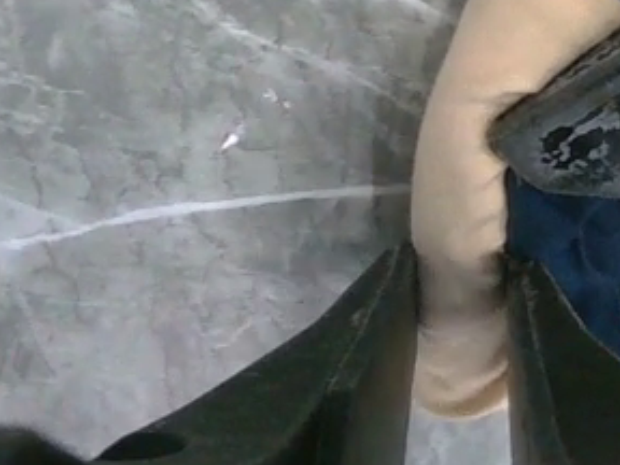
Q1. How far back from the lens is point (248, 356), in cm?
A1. 16.5 cm

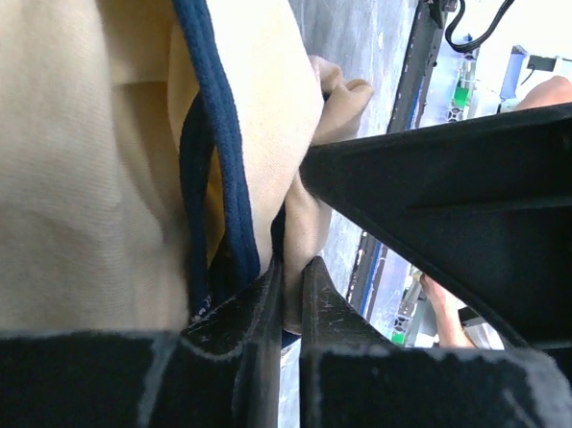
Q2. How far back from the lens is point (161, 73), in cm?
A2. 8.5 cm

